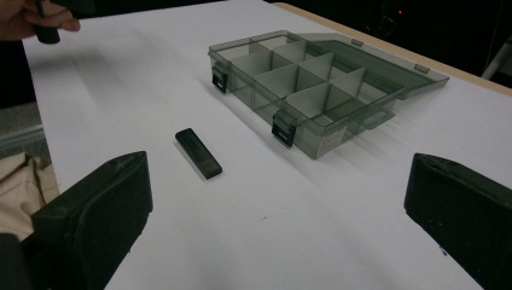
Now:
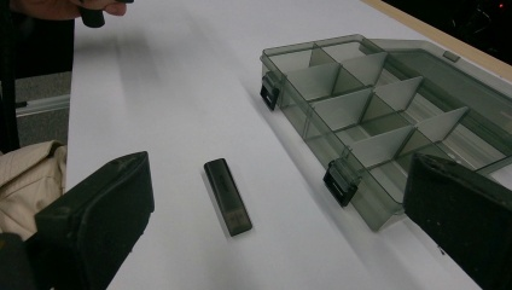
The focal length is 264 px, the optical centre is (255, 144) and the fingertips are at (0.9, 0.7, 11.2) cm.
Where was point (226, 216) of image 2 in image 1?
[200, 166]
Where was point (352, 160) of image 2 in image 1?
[288, 108]
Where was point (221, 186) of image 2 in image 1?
[192, 146]
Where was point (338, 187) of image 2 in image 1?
[283, 134]
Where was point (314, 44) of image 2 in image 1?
[250, 39]
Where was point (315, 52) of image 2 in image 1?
[252, 45]
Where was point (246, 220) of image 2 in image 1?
[217, 166]
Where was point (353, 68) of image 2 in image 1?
[282, 52]
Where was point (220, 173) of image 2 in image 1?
[189, 138]
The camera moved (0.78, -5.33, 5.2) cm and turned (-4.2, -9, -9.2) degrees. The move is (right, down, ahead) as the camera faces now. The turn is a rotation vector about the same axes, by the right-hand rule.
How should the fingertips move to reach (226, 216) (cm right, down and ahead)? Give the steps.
Match in image 1: (200, 166)
Lens distortion: small
Corrected for the turn = (200, 166) rotated by (4.2, 9, 9.2) degrees = (241, 141)
Shift in y = 141 - 216 = -75 px
Pixels from centre = 141 - 144 = -3 px
Depth = (focal length * move down - pixels from centre * move ahead) / shift = (264 * (-5.33) - (-3) * 5.2) / (-75) = (-1407.12 - (-15.6)) / (-75) = -1391.52 / (-75) = 18.6 cm
Right of the camera = (x - centre x) * depth / focal length = (226 - 255) * 18.6 / 264 = -2.0 cm
Down from the camera = (y - centre y) * depth / focal length = (216 - 144) * 18.6 / 264 = 5.1 cm
From the fingertips = (right, down, depth) - fingertips = (-2.0, 5.1, 18.6) - (0.9, 0.7, 11.2) = (-2.9, 4.4, 7.4) cm
Between the fingers? no
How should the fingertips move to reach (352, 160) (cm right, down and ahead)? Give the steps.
Match in image 1: (288, 108)
Lens distortion: small
Corrected for the turn = (288, 108) rotated by (4.2, 9, 9.2) degrees = (339, 96)
Shift in y = 96 - 160 = -64 px
Pixels from centre = 96 - 144 = -48 px
Depth = (focal length * move down - pixels from centre * move ahead) / shift = (264 * (-5.33) - (-48) * 5.2) / (-64) = (-1407.12 - (-249.6)) / (-64) = -1157.52 / (-64) = 18.1 cm
Right of the camera = (x - centre x) * depth / focal length = (352 - 255) * 18.1 / 264 = 6.7 cm
Down from the camera = (y - centre y) * depth / focal length = (160 - 144) * 18.1 / 264 = 1.1 cm
From the fingertips = (right, down, depth) - fingertips = (6.7, 1.1, 18.1) - (0.9, 0.7, 11.2) = (5.8, 0.4, 6.9) cm
Between the fingers? no
